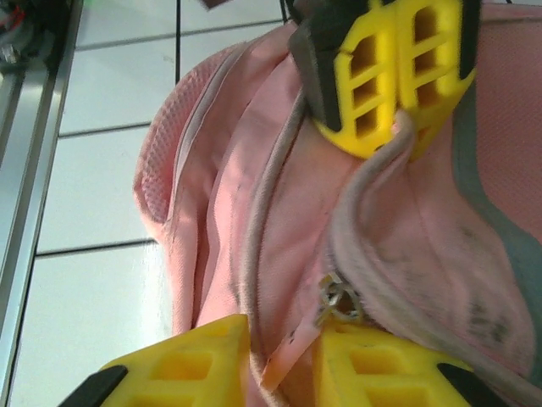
Estimate depth: the metal zipper slider at (x=339, y=298). Answer: 8.0 cm
The backpack fabric at (x=280, y=212) — depth? Answer: 11.2 cm
How far is the spot at pixel (x=396, y=314) from where the picture was taken? Answer: 7.5 cm
At what distance from the camera does the spot at pixel (x=46, y=158) appear? Answer: 26.0 cm
Give me the range from the camera to the spot at pixel (x=454, y=184). Answer: 12.5 cm
